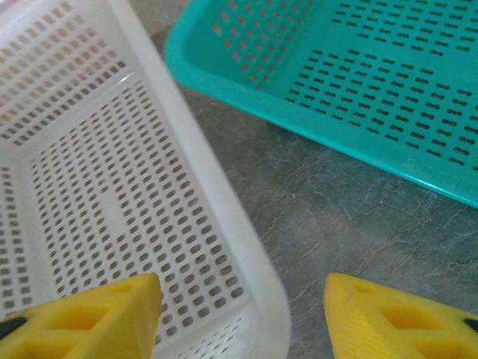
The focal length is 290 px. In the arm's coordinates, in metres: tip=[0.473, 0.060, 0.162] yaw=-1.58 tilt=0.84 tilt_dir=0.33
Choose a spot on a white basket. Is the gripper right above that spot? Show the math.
White basket: pixel (115, 190)
Where the gripper would land: (272, 283)
Gap right in the picture ≈ -0.183 m
Gap up in the picture ≈ 0.085 m
Picture right, in the arm's axes = (cos(yaw), sin(yaw)) = (cos(-1.58), sin(-1.58)) = (-0.009, -1.000)
Picture up, in the arm's axes = (-sin(yaw), cos(yaw)) = (1.000, -0.009)
Move = gap right × picture right + gap up × picture up = -0.183 × (-0.009, -1.000) + 0.085 × (1.000, -0.009) = (0.087, 0.182) m
Goal = tip + move = (0.473, 0.060) + (0.087, 0.182) = (0.560, 0.242) m
Distance to move = √(0.087² + 0.182²) = 0.202 m
Lined up (within 0.02 m)? 0.202 ≥ 0.02, so no
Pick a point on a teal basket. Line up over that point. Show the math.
Teal basket: pixel (372, 78)
Where the gripper would land: (272, 283)
Gap right in the picture ≈ 0.067 m
Gap up in the picture ≈ 0.161 m
Picture right, in the arm's axes = (cos(yaw), sin(yaw)) = (cos(-1.58), sin(-1.58)) = (-0.009, -1.000)
Picture up, in the arm's axes = (-sin(yaw), cos(yaw)) = (1.000, -0.009)
Move = gap right × picture right + gap up × picture up = 0.067 × (-0.009, -1.000) + 0.161 × (1.000, -0.009) = (0.160, -0.068) m
Goal = tip + move = (0.473, 0.060) + (0.160, -0.068) = (0.633, -0.008) m
Distance to move = √(0.160² + (-0.068)²) = 0.174 m
Lined up already (within 0.02 m)? 0.174 ≥ 0.02, so no
